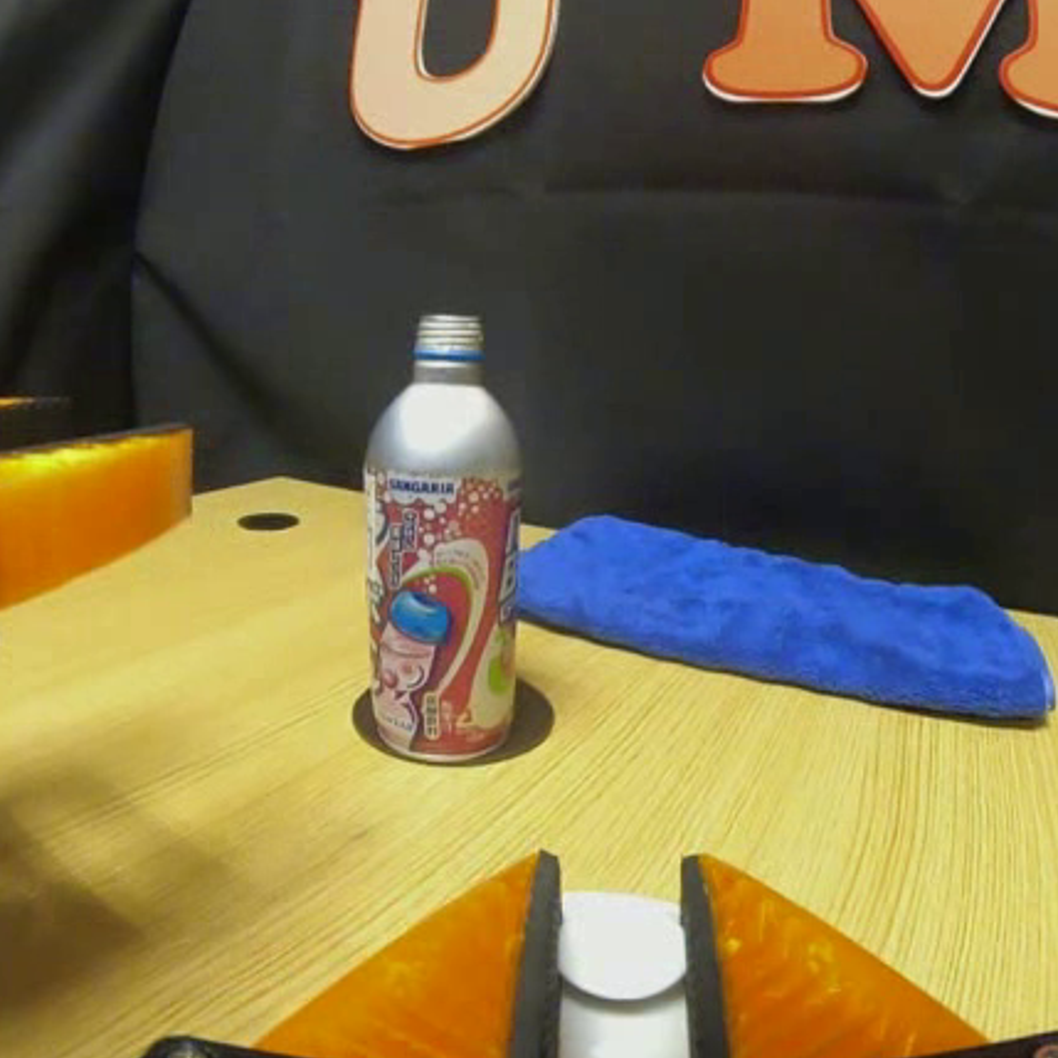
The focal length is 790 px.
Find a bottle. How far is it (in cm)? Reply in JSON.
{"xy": [440, 570], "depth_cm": 27.6}
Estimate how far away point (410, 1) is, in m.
0.58
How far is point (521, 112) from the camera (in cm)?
56.2
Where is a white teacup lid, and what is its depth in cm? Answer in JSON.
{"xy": [622, 953], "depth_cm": 11.3}
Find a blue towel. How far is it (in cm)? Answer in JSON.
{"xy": [790, 620], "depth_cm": 43.9}
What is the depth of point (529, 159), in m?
0.57
